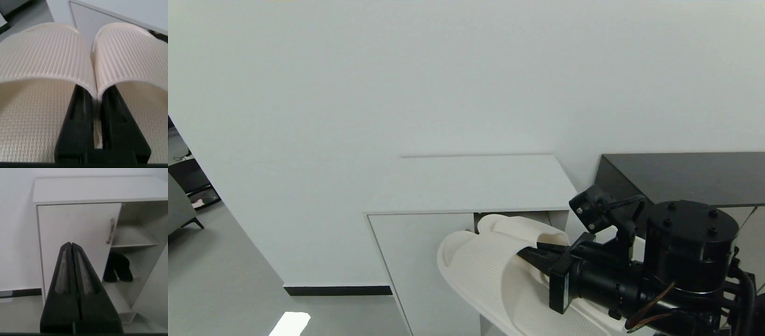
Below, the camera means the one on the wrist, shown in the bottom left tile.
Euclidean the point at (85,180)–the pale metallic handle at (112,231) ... 22 cm.
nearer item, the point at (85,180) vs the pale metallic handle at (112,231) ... The pale metallic handle at (112,231).
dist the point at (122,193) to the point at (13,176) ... 38 cm.
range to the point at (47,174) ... 54 cm.
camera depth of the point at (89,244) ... 49 cm.
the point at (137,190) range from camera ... 49 cm.
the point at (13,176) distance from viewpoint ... 51 cm.
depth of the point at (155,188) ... 51 cm.
